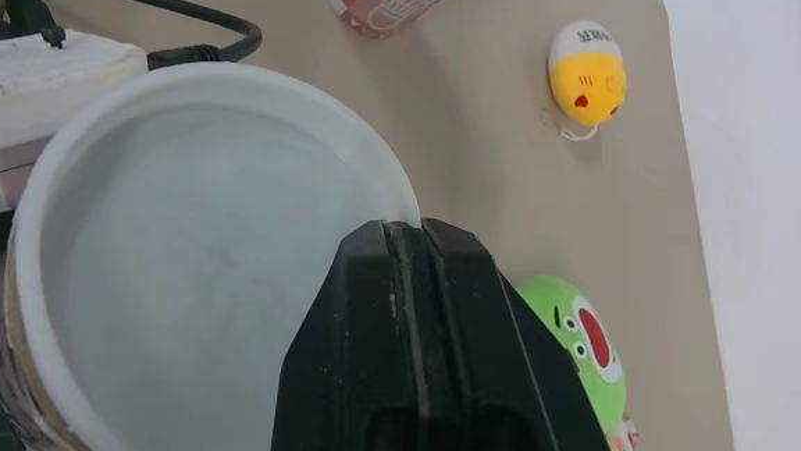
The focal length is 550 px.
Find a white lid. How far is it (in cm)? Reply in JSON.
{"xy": [187, 210], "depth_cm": 9.9}
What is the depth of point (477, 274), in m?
0.071
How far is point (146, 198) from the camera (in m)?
0.095
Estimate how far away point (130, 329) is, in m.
0.091
